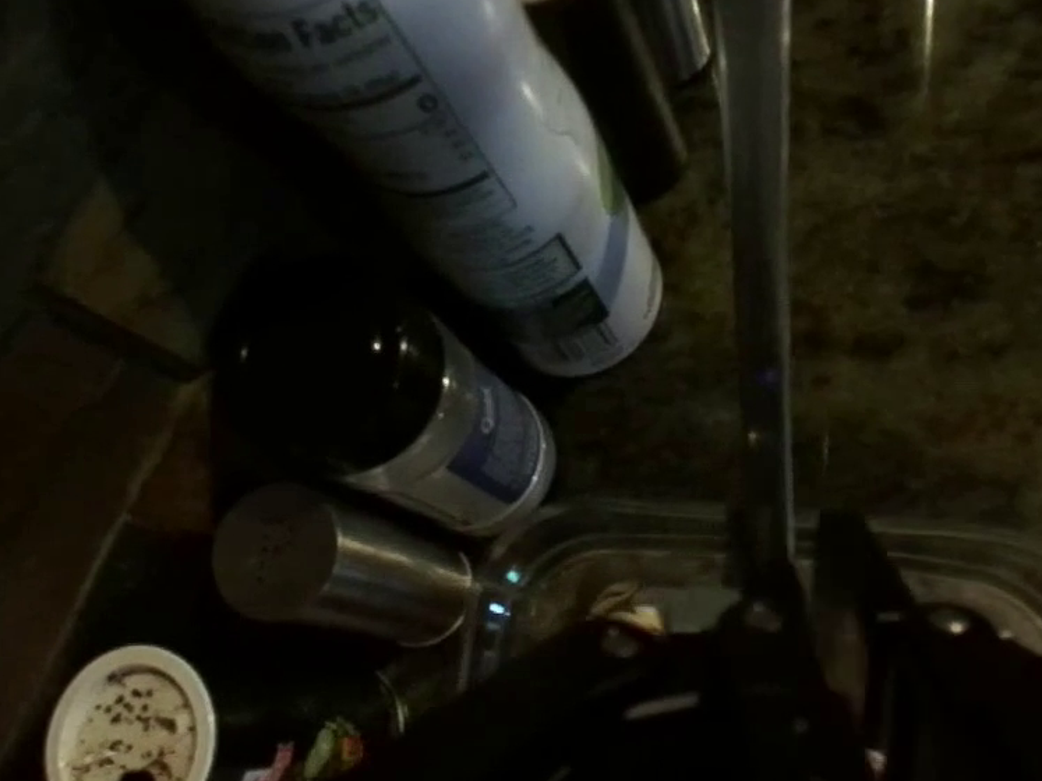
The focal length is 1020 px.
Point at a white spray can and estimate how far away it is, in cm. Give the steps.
Position in the image: (486, 175)
Opposite edges: (367, 190), (533, 26)
Apparent size = √((533 - 367)² + (190 - 26)²) = 233 px
Actual size ≈ 4.6 cm
Depth = focal length · actual size / apparent size = 1020 · 4.6 / 233 = 20.1 cm
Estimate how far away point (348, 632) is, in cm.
25.0
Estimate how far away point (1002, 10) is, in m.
0.303
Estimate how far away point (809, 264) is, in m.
0.301
